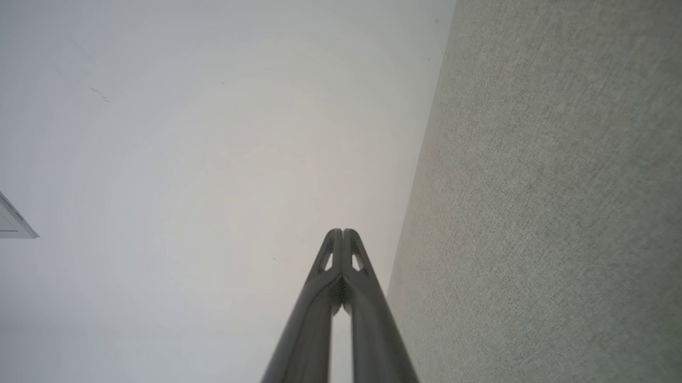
Could you check if the point at (x=254, y=45) is closer to the camera than 100 cm? (yes/no) -> yes
What's the straight distance from the point at (x=433, y=197) over to the point at (x=138, y=96)? Round it. -> approximately 52 cm
So how far away from us is the point at (x=562, y=254) in this picture? Round it. -> approximately 14 cm
Can you see whether the point at (x=433, y=197) or the point at (x=138, y=96) is farther from the camera? -> the point at (x=138, y=96)
Is the point at (x=483, y=330) nearer to the camera than the point at (x=547, y=275), or the other way round? -> the point at (x=547, y=275)
Quick check: how far is the point at (x=483, y=330) from the point at (x=562, y=254)? Round it. -> approximately 11 cm
Is the point at (x=500, y=42) in excess of 41 cm from the lens? (yes/no) -> no
